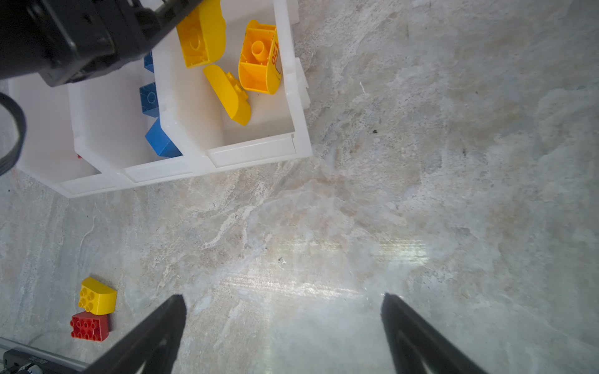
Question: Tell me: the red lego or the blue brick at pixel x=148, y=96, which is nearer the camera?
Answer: blue brick

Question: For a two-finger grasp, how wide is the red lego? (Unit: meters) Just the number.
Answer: 0.038

